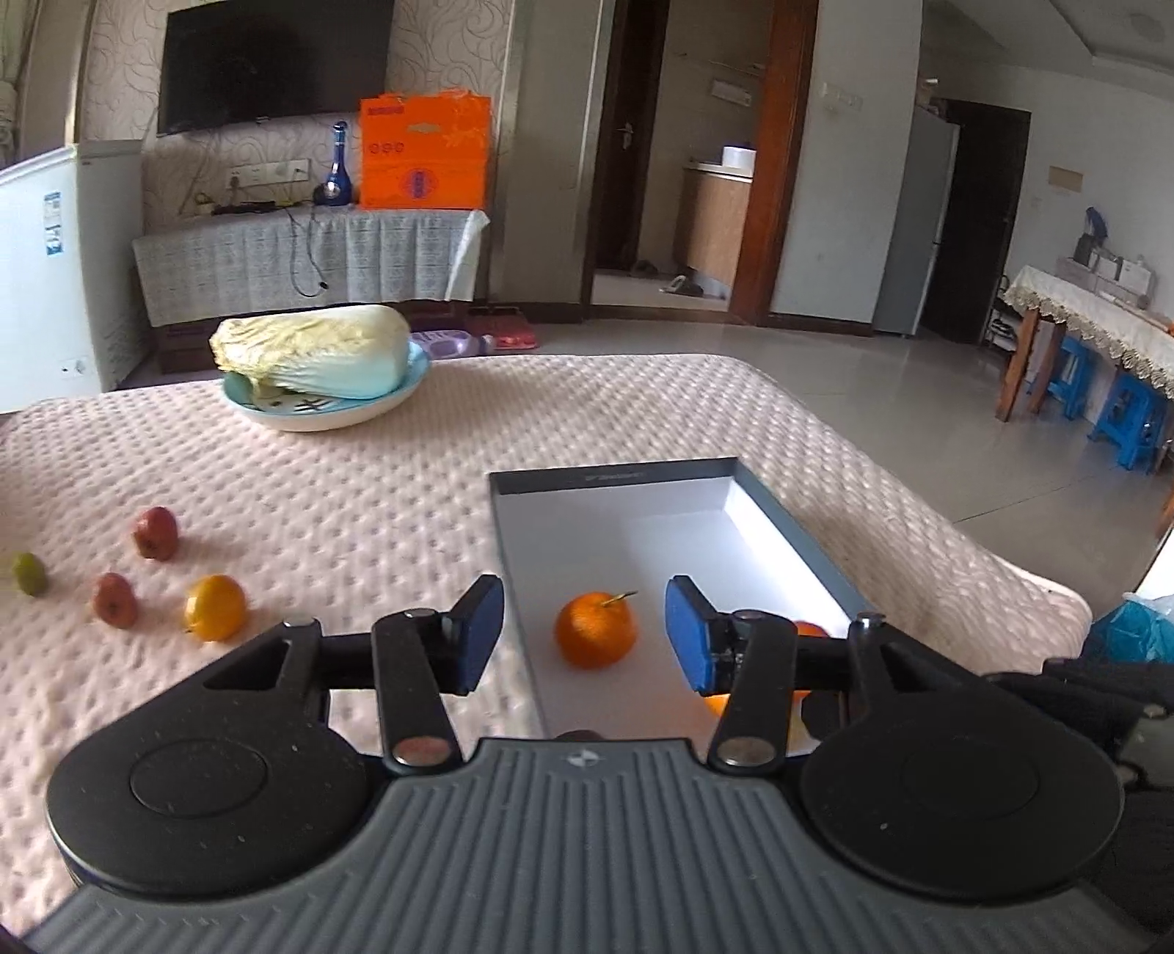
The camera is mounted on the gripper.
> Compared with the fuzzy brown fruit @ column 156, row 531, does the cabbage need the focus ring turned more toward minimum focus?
no
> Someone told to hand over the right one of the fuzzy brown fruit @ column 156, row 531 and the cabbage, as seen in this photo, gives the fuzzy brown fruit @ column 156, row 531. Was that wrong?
yes
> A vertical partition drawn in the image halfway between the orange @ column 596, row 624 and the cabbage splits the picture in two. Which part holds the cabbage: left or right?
left
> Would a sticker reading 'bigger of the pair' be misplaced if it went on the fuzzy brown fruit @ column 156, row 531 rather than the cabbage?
yes
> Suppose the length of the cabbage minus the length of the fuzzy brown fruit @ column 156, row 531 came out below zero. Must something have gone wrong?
yes
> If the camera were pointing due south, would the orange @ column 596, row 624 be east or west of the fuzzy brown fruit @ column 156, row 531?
west
